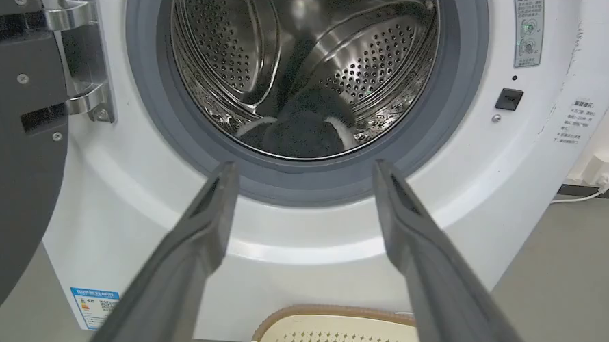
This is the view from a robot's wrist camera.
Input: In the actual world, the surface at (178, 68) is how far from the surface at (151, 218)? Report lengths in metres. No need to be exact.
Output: 0.18
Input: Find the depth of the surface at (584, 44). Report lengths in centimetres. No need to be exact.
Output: 28
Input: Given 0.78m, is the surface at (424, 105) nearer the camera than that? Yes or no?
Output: Yes.
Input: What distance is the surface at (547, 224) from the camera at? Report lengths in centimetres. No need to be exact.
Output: 93
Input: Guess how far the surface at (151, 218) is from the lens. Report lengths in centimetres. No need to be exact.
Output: 40
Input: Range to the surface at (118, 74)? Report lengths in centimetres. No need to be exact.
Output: 32
